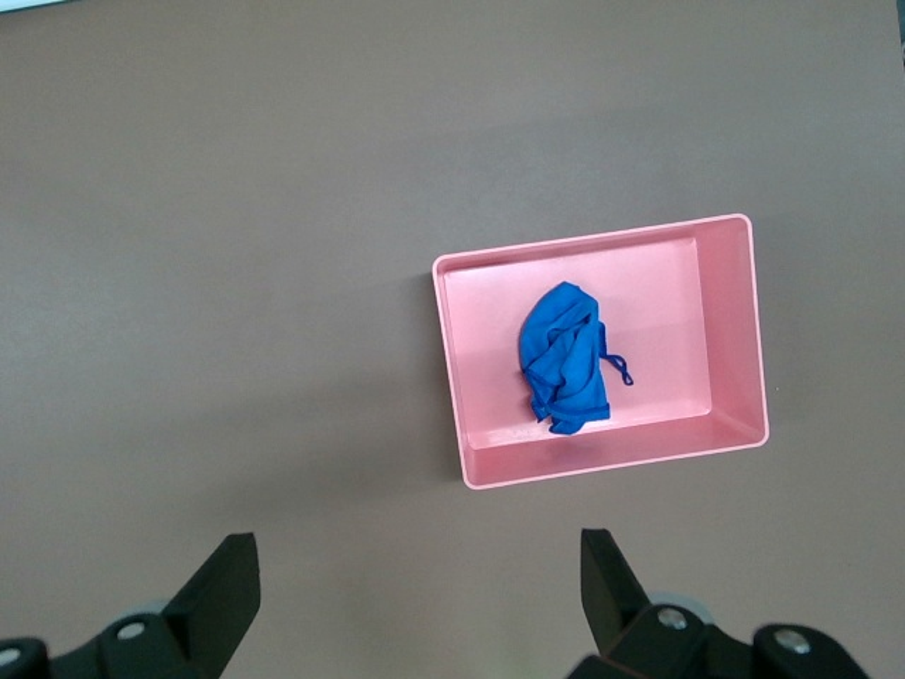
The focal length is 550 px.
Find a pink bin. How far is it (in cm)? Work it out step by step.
Pixel: (673, 286)
Edges: (449, 374), (758, 330)
Span in pixels = sqrt((758 - 449)**2 + (374 - 330)**2) = 312 px
Physical span ~ 33.3 cm
Depth = focal length * physical span / span in pixels = 550 * 33.3 / 312 = 58.7 cm
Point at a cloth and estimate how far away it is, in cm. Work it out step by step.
Pixel: (563, 333)
Edges: (540, 300), (594, 418)
Span in pixels = sqrt((594 - 540)**2 + (418 - 300)**2) = 130 px
Physical span ~ 14.8 cm
Depth = focal length * physical span / span in pixels = 550 * 14.8 / 130 = 62.6 cm
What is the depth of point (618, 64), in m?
0.602
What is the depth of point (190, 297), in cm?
62.4
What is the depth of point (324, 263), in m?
0.623
